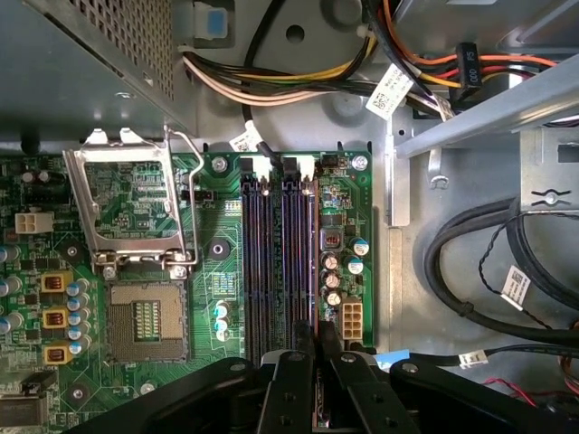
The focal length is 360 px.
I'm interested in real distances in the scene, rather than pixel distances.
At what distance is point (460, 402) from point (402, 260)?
11.7 cm

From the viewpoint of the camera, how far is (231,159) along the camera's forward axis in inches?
7.15

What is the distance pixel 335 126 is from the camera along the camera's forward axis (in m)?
0.194

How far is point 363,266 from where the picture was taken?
18.0 cm

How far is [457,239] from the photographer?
0.203 metres

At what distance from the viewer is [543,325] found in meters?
0.199

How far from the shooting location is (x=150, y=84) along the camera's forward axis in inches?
4.87

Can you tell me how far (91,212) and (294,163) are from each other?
101mm

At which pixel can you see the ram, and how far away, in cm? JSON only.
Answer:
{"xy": [312, 261], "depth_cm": 17.6}

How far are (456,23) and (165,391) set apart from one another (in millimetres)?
168

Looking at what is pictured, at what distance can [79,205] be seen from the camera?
16.7cm

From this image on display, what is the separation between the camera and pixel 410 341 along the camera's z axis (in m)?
0.203

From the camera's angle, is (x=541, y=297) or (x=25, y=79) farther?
(x=541, y=297)

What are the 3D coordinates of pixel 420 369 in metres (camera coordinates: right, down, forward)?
(0.038, 0.043, 0.103)

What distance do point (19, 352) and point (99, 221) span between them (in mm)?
81

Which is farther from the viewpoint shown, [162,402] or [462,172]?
[462,172]

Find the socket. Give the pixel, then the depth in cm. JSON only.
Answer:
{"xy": [146, 316], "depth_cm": 18.3}

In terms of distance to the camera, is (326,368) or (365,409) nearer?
(365,409)

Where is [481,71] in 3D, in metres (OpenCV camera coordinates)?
(0.090, -0.070, 0.167)
